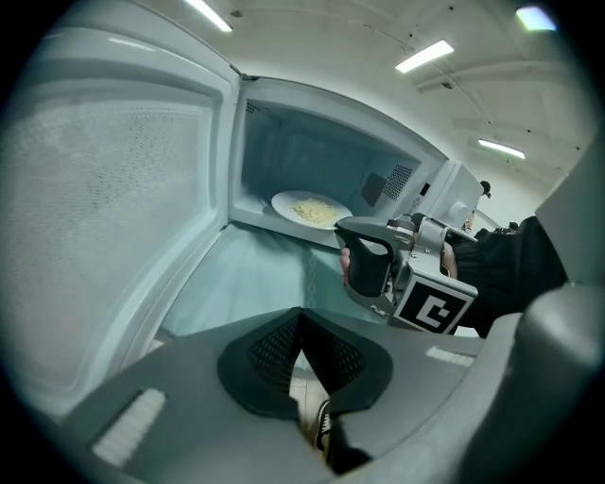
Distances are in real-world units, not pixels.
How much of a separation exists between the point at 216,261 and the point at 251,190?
18.6cm

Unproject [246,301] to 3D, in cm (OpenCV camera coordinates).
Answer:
(-7.0, 8.0, 16.7)

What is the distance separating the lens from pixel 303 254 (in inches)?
10.48

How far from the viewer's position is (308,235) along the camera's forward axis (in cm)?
27.2

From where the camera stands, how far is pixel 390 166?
261 millimetres

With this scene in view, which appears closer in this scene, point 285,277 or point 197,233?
point 197,233

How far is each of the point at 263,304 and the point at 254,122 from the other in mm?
292

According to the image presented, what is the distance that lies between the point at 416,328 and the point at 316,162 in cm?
45.7

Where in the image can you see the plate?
(311, 210)

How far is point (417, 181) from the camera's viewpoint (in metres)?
0.19

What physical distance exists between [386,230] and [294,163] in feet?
1.20

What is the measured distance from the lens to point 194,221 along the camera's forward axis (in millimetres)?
167

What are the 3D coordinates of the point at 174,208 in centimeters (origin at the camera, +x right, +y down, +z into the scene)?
(-14.4, -3.5, 12.9)

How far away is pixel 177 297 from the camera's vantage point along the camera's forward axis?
0.442 ft

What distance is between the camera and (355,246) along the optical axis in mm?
190

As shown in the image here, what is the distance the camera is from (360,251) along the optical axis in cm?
18.3

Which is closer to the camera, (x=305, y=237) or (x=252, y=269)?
(x=252, y=269)
